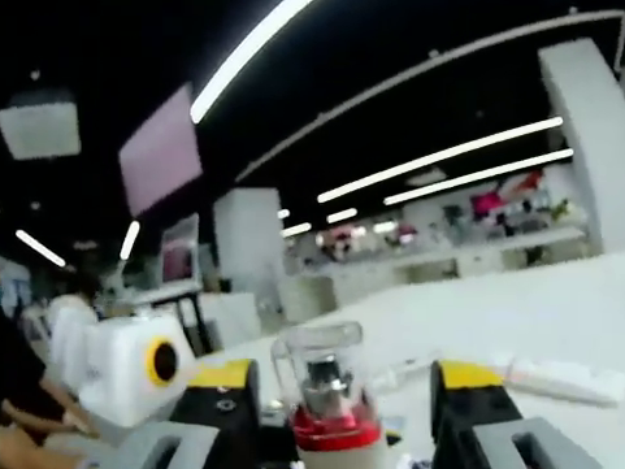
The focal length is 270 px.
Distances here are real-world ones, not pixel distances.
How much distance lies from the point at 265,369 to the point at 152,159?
2.951 feet

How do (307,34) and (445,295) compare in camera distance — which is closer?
(445,295)

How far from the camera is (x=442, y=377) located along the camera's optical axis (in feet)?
0.267

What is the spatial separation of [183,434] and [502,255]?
101.25 inches

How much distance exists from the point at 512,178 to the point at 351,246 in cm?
342.7

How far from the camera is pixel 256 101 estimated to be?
304.0 centimetres

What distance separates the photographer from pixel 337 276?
324.5 centimetres

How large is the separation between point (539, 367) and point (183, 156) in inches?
40.53

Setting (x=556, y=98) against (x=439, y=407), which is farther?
(x=556, y=98)

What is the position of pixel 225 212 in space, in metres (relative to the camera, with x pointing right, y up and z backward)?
(-1.579, 0.401, -4.826)

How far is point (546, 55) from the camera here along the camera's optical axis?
4.961ft

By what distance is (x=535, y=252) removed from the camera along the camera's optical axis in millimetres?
2969

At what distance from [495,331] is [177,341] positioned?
50.1 cm

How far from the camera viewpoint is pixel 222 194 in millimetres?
4901

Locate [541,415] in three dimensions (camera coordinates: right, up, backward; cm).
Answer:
(21.5, -17.7, -15.3)

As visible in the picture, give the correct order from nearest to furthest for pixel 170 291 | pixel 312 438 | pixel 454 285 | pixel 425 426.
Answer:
pixel 312 438, pixel 425 426, pixel 170 291, pixel 454 285

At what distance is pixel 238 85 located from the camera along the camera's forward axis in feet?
8.800

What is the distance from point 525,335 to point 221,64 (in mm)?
2433

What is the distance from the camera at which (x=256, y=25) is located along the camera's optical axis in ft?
4.895

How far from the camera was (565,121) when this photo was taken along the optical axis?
67.89 inches

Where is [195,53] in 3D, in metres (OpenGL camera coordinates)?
(-1.084, 1.581, -1.904)

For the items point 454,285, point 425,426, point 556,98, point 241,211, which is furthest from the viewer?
point 241,211

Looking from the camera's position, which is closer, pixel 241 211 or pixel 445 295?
pixel 445 295
